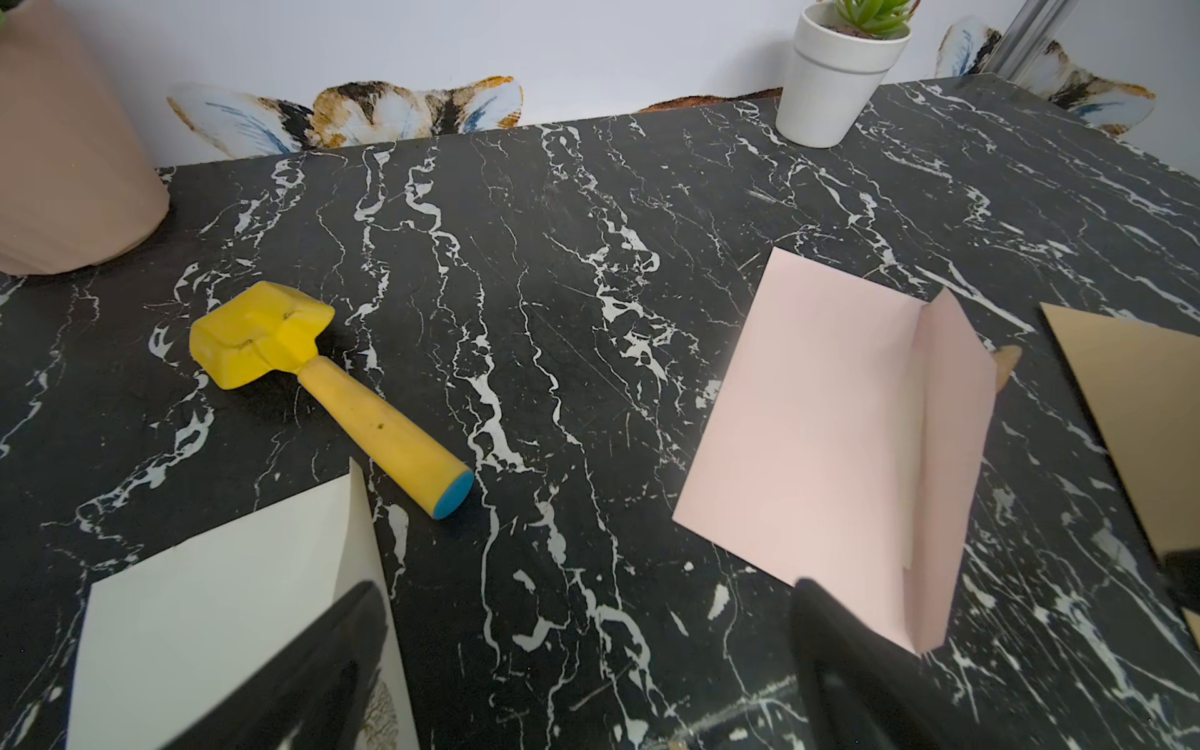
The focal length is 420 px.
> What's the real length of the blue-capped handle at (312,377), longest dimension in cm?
About 10.5 cm, I think.
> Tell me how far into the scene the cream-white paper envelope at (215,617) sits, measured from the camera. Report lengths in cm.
17.2 cm or so.
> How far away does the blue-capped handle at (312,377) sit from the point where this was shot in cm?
That's 20.9 cm.
